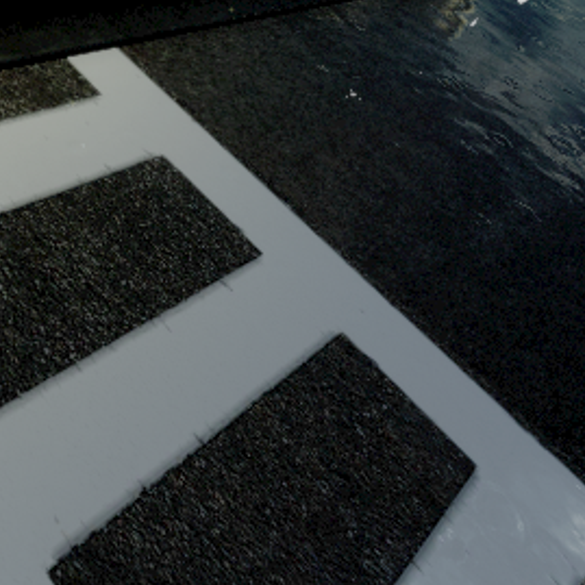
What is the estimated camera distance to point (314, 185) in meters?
4.44

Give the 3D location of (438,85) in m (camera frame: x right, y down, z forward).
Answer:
(1.26, -1.84, 6.29)

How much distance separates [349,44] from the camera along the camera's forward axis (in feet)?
19.9

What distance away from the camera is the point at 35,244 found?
10.2 ft

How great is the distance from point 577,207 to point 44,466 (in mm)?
4703

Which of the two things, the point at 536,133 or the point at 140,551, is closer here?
the point at 140,551

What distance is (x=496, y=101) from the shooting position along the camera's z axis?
261 inches

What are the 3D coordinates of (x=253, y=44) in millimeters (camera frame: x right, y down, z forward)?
(-303, -1953, 5303)

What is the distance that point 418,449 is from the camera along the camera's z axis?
3.48 m

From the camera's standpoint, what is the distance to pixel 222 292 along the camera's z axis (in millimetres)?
3489

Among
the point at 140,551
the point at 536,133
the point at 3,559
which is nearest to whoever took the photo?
the point at 3,559

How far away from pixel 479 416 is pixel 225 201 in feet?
5.52

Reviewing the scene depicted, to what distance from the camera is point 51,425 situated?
263cm

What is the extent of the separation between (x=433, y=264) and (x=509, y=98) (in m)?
3.05

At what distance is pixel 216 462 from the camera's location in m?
2.90

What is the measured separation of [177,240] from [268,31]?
9.13 ft

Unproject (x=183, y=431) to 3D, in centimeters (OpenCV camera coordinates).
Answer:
(-46, 55, 291)

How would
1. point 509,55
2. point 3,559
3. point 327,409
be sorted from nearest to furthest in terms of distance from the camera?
point 3,559 < point 327,409 < point 509,55

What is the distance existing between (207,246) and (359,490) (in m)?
1.34

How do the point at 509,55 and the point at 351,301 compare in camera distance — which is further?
the point at 509,55

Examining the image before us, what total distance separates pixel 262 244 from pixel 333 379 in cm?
83

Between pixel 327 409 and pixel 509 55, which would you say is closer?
pixel 327 409

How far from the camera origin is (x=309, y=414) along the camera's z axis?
329cm
